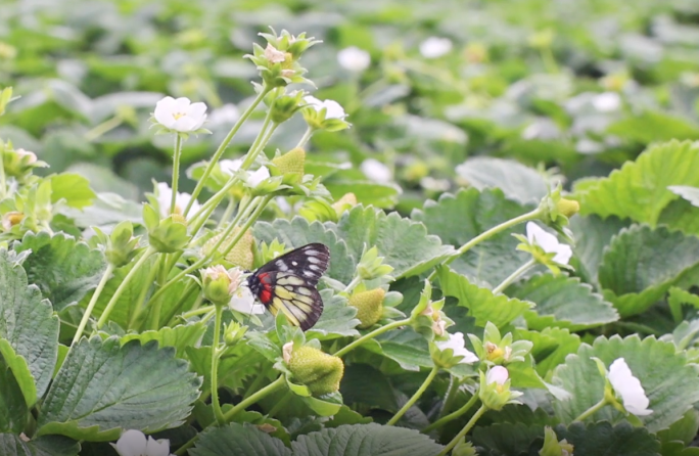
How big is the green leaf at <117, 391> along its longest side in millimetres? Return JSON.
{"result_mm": 63}

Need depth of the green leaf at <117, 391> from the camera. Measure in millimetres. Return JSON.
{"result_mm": 478}

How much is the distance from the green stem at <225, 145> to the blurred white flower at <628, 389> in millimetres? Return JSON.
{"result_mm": 207}

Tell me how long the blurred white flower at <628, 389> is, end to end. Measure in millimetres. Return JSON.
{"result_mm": 27}

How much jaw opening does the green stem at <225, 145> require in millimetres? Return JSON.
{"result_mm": 3}

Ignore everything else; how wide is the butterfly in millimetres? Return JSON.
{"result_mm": 34}

